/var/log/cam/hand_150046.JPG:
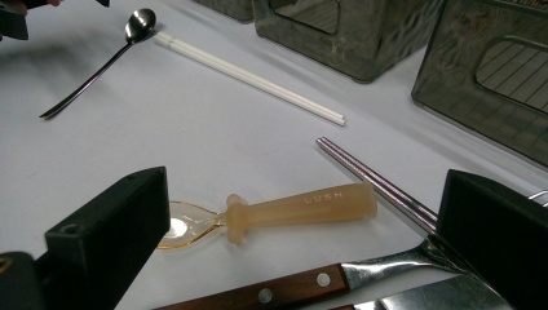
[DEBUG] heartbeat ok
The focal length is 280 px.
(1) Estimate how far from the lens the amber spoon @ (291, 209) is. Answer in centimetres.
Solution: around 14.8 cm
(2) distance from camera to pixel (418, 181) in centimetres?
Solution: around 16.4 cm
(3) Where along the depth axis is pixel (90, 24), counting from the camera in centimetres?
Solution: around 37.5 cm
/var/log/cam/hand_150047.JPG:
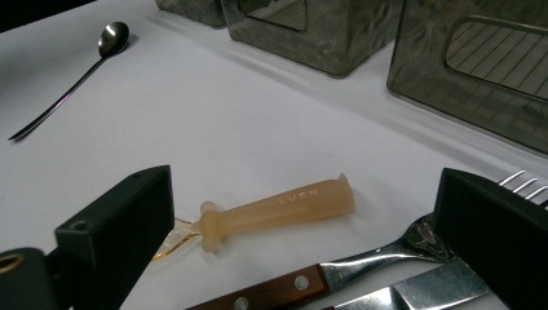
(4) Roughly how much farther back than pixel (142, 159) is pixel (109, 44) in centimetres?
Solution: around 11.9 cm
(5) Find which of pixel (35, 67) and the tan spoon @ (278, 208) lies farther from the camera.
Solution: pixel (35, 67)
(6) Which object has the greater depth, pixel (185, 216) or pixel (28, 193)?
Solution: pixel (28, 193)
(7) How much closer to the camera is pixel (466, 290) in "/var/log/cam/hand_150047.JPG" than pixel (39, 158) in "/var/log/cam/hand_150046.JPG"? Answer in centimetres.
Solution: 9.6 cm
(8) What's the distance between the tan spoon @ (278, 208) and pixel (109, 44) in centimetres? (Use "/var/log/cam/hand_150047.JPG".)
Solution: around 29.8 cm
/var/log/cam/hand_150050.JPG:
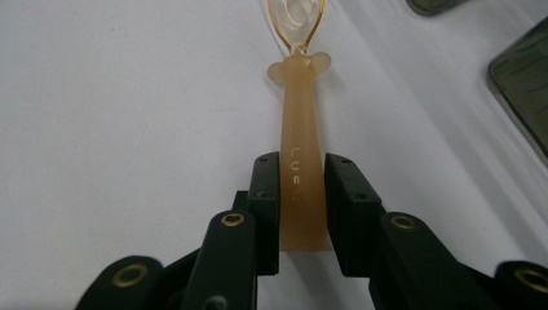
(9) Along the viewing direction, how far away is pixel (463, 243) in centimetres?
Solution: around 10.6 cm
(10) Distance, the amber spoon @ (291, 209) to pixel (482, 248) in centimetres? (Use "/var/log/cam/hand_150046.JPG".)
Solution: around 8.6 cm
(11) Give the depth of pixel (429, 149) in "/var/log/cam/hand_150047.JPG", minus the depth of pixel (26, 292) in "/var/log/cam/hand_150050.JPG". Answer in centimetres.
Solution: 6.5 cm
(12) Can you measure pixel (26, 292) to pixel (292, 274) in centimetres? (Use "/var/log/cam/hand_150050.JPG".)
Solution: around 9.8 cm
